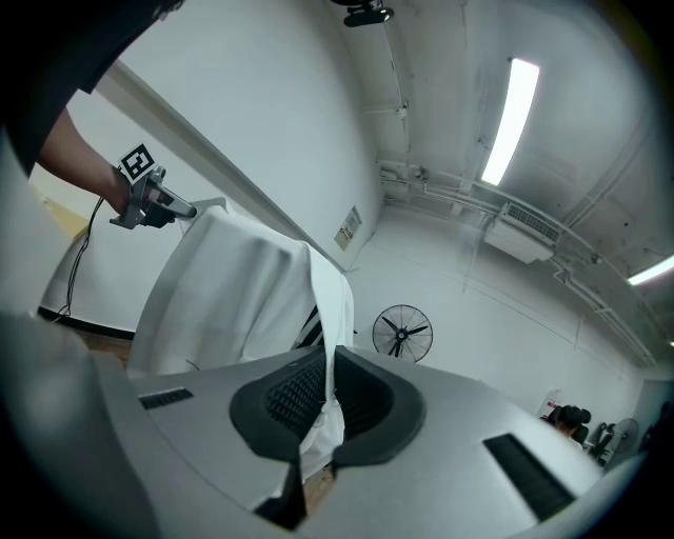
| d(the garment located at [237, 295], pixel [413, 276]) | 2.59 m |
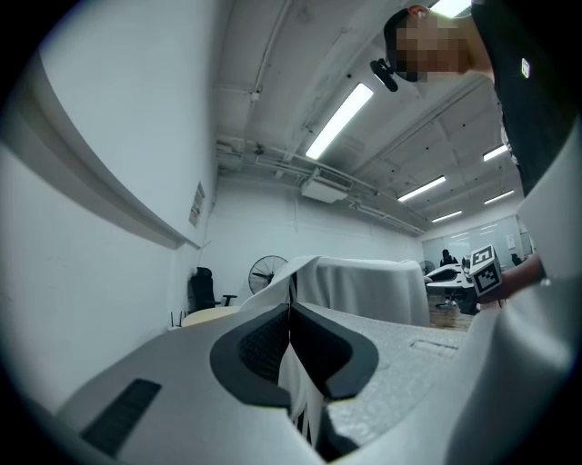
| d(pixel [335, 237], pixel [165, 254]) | 3.28 m |
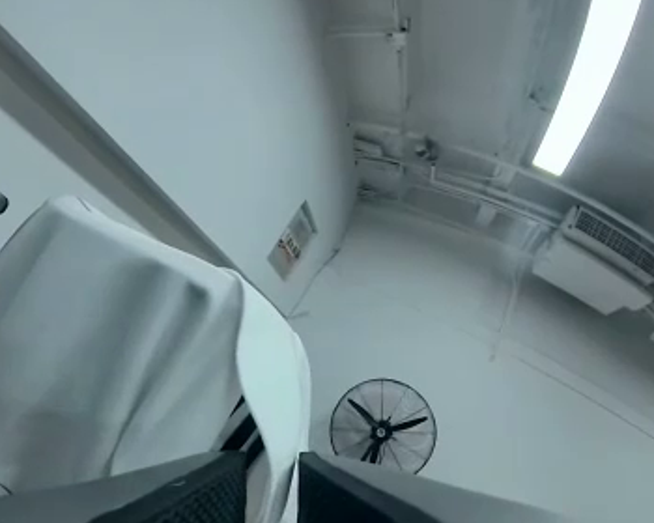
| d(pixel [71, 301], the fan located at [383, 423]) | 2.22 m |
